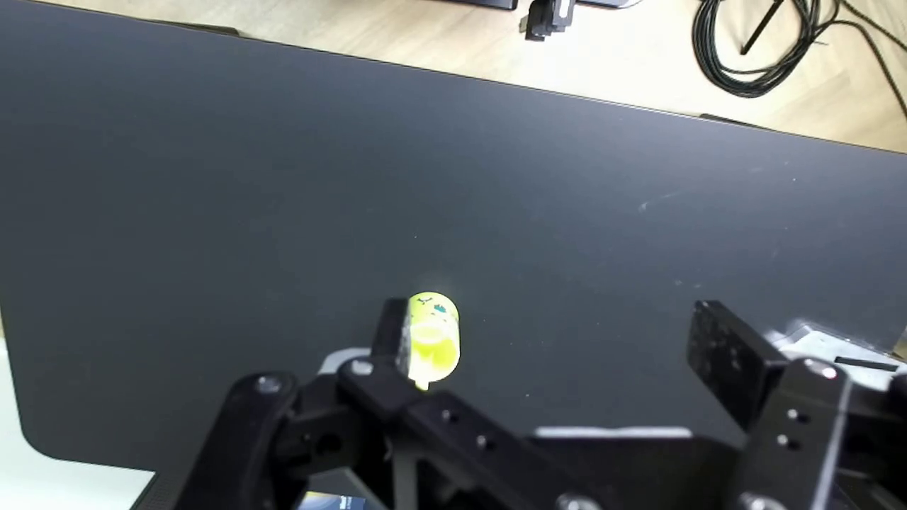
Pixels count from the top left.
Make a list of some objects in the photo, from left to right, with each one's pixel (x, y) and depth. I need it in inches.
- yellow cup: [434, 332], 25.6 in
- black coiled cable: [751, 83], 56.3 in

